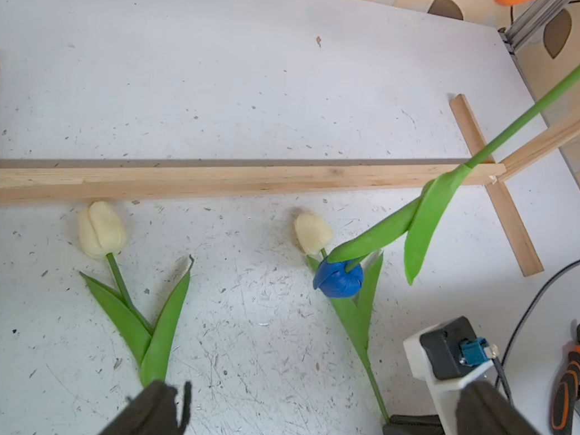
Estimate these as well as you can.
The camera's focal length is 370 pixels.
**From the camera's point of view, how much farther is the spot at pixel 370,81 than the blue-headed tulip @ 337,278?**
0.237 m.

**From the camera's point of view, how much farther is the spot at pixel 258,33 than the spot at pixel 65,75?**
0.106 m.

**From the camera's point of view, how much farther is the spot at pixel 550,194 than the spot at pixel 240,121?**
0.130 m.

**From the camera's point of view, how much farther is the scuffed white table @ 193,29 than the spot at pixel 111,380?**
0.155 m.

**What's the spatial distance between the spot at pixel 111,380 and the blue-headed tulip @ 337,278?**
0.190 m.

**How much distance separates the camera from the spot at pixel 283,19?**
0.525 m.

